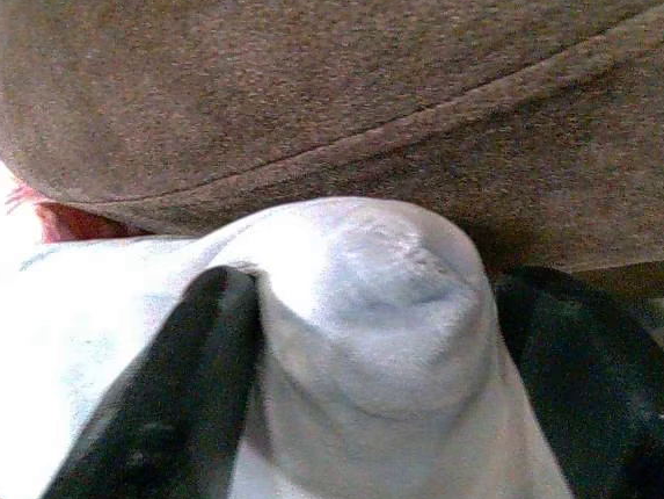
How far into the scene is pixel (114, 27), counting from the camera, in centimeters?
~11 centimeters.

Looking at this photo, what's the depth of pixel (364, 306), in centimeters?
~8 centimeters.

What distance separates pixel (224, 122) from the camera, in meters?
~0.10 meters.

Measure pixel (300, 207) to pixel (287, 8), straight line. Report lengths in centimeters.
~4 centimeters.

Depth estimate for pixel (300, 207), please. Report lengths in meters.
~0.10 meters.

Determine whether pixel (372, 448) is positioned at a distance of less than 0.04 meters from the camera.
No.

